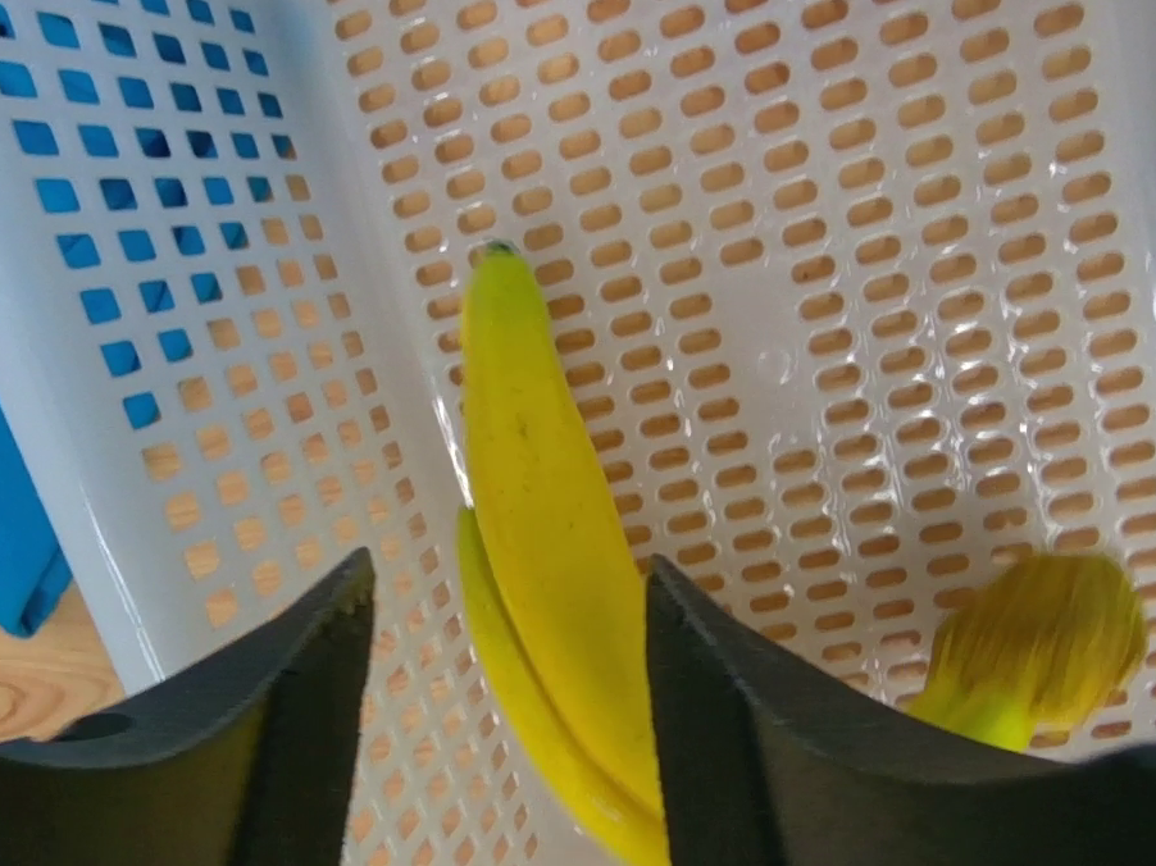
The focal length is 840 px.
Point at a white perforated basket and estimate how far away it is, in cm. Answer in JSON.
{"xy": [916, 226], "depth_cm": 20.0}
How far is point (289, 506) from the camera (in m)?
0.188
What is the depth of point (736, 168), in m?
0.205
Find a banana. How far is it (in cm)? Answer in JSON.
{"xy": [546, 514], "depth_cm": 18.2}
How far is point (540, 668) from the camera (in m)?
0.175
